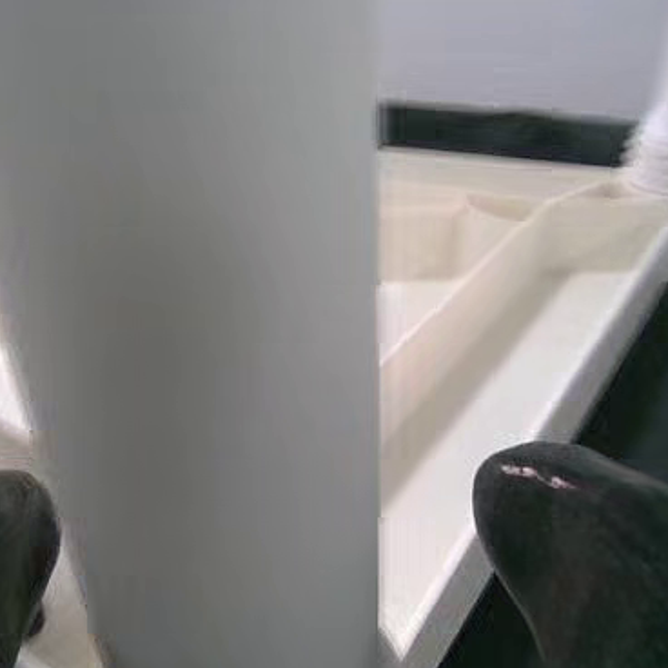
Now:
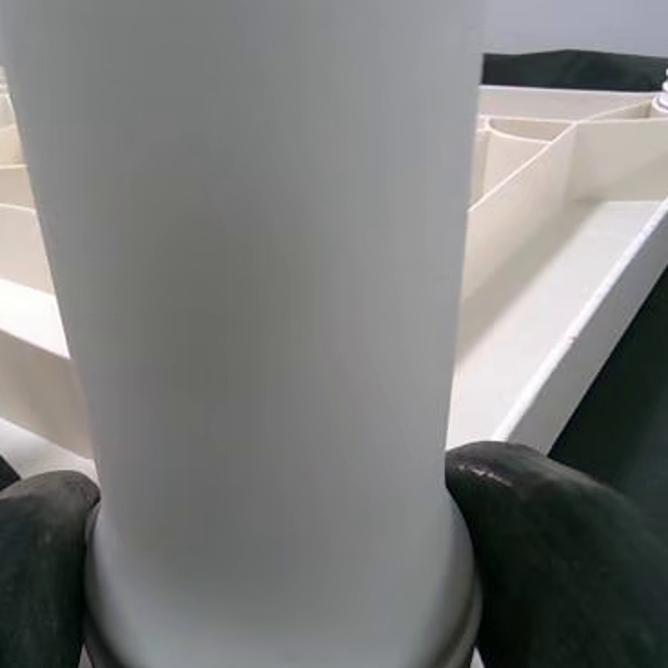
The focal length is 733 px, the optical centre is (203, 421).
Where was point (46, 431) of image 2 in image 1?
hidden
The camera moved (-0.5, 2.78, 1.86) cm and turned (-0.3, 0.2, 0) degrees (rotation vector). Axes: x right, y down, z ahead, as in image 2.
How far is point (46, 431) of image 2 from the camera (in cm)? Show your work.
Match in image 1: hidden, so can't triangulate
Estimated depth ≈ 22.5 cm
